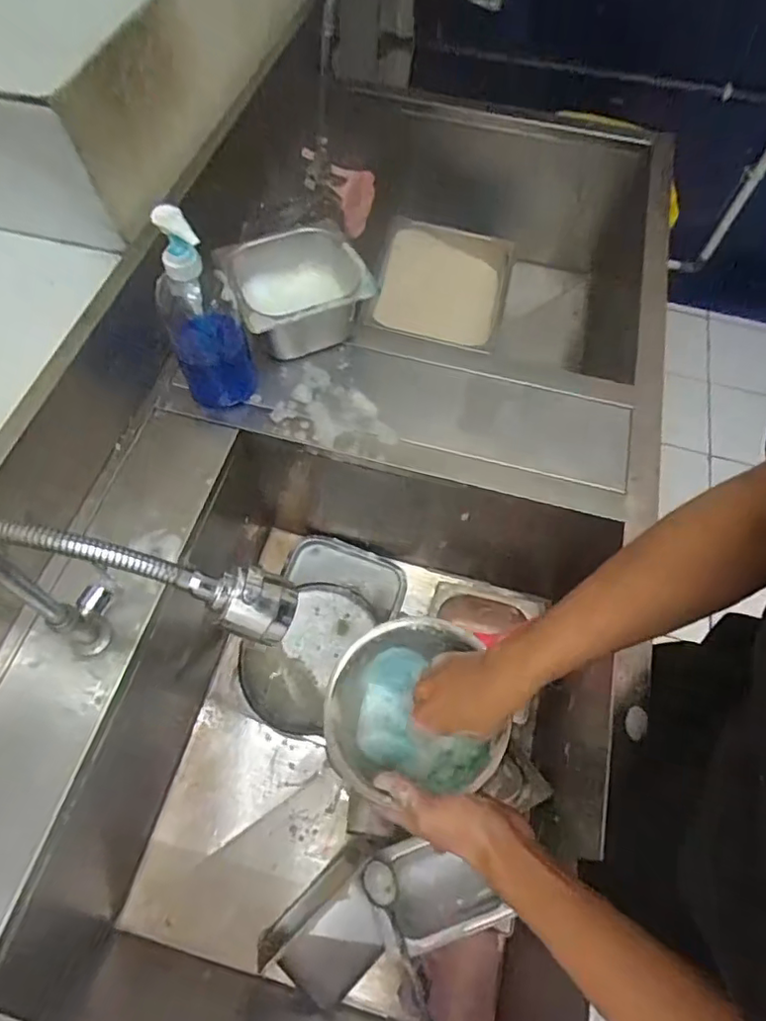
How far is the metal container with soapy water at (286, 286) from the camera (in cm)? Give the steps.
Opposite edges: (239, 311), (366, 266)
Real size ≈ 18.9 cm
Size in pixels = √((366 − 239)² + (311 − 266)²) = 135 px
Focal length ≈ 560 px
Distance = focal length × real size ÷ size in pixels = 560 × 18.9 ÷ 135 = 78.4 cm
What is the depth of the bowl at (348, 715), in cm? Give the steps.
Opposite edges: (323, 724), (510, 724)
Real size ≈ 18.9 cm
Size in pixels = 510 − 323 = 187 px
Distance = focal length × real size ÷ size in pixels = 560 × 18.9 ÷ 187 = 56.6 cm
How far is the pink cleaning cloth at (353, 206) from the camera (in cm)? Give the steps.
Opposite edges: (353, 169), (353, 239)
Real size ≈ 12.7 cm
Size in pixels = 239 − 169 = 70 px
Distance = focal length × real size ÷ size in pixels = 560 × 12.7 ÷ 70 = 101.6 cm
